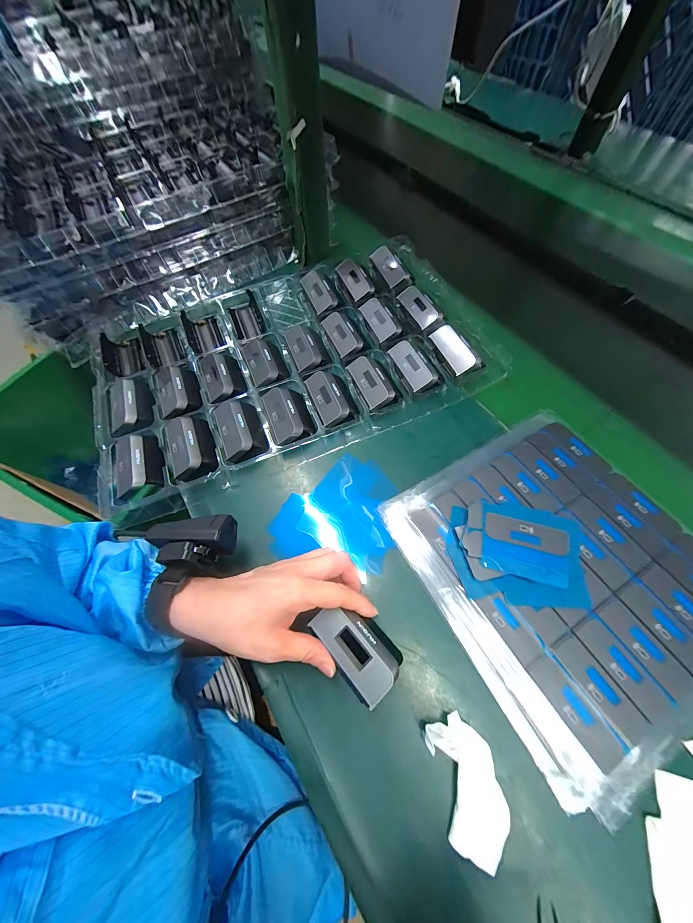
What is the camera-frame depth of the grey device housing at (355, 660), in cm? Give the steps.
Opposite edges: (317, 612), (383, 699)
Physical span across the view ≈ 8.8 cm
Span in pixels = √((383 − 317)² + (699 − 612)²) = 109 px
Focal length ≈ 310 px
Depth = focal length × physical span / span in pixels = 310 × 8.8 / 109 = 25.0 cm
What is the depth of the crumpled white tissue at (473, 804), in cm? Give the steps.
Opposite edges: (453, 711), (492, 877)
Physical span across the view ≈ 12.4 cm
Span in pixels = √((492 − 453)² + (877 − 711)²) = 171 px
Depth = focal length × physical span / span in pixels = 310 × 12.4 / 171 = 22.5 cm
